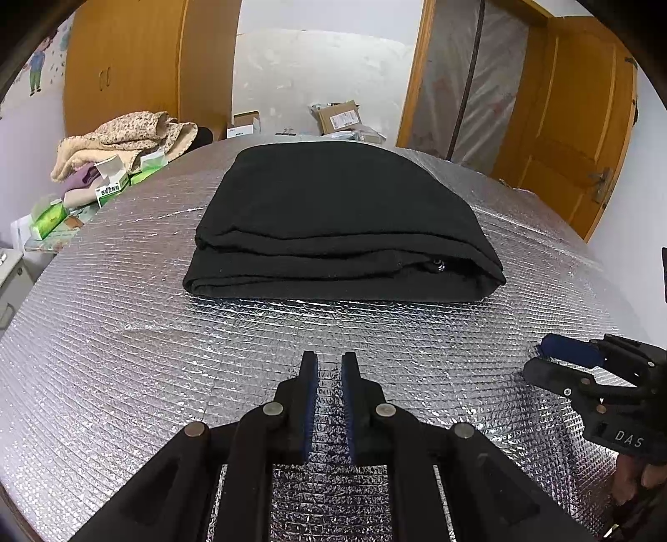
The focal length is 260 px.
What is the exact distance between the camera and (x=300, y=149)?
207 mm

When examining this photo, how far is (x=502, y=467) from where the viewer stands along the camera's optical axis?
0.045 metres

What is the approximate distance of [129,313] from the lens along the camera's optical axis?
131 millimetres

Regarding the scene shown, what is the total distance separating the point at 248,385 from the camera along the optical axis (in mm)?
115

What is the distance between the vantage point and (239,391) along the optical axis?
4.42 inches

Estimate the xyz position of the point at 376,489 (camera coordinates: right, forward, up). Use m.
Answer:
(0.020, 0.087, -0.087)

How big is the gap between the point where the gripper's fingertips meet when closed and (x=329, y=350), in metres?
0.007

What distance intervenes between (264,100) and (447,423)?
5.062 feet

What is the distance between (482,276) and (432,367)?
89 millimetres

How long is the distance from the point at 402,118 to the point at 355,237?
4.536ft

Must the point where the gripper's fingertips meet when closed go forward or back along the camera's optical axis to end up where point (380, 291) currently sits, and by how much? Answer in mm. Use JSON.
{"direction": "forward", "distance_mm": 32}

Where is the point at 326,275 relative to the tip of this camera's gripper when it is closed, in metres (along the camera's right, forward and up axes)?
(-0.002, 0.024, 0.045)

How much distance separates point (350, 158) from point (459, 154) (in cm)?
175.1

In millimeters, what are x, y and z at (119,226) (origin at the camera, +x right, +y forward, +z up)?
(-228, 199, 71)

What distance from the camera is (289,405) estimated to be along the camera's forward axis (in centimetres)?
8.4

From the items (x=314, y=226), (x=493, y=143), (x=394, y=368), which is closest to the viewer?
(x=394, y=368)

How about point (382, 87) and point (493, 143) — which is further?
point (493, 143)

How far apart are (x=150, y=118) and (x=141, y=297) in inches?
27.43

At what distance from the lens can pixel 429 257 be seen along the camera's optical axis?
0.522 feet

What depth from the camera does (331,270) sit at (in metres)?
0.155

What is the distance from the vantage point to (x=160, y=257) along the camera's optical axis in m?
0.171

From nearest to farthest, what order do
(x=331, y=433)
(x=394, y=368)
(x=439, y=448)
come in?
(x=439, y=448)
(x=331, y=433)
(x=394, y=368)

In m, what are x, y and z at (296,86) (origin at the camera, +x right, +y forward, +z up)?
(-0.183, 1.028, 1.094)

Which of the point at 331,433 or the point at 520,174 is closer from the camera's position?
the point at 331,433

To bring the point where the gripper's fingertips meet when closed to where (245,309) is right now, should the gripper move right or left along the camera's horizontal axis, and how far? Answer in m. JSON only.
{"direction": "left", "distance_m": 0.051}

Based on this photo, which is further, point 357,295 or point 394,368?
point 357,295

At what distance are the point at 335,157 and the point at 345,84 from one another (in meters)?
1.269
